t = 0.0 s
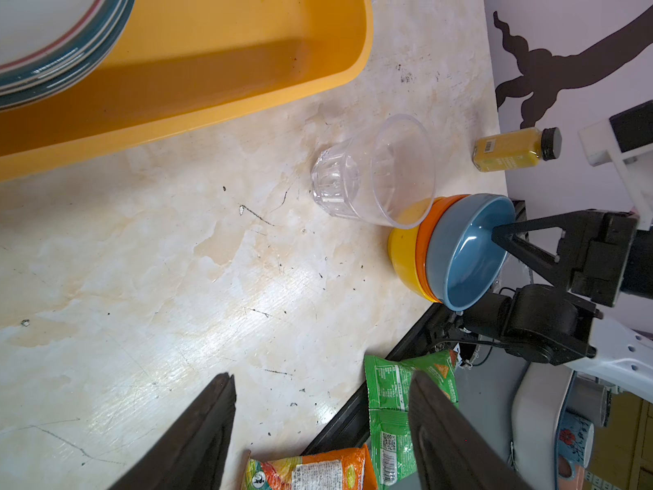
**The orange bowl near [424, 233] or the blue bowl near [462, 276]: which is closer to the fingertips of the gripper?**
The orange bowl.

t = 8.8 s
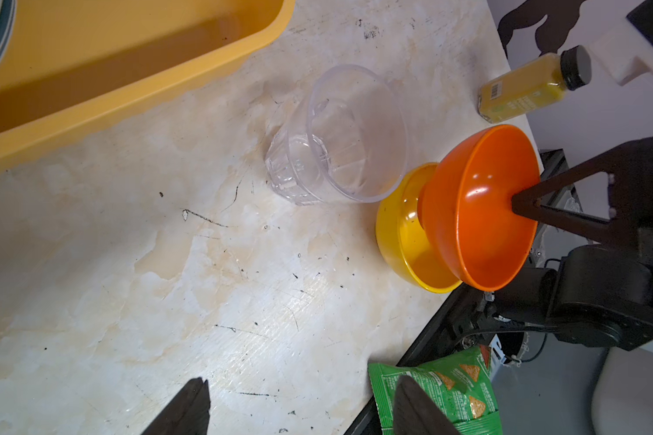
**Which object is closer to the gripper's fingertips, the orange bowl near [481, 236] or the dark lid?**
The orange bowl.

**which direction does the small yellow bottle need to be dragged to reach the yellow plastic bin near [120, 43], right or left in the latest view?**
Left.

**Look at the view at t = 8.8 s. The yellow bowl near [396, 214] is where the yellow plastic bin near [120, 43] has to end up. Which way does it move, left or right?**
Right.

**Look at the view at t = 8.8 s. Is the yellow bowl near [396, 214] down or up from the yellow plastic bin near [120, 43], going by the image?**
Down.

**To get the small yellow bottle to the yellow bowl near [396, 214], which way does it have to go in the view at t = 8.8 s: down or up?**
Down.

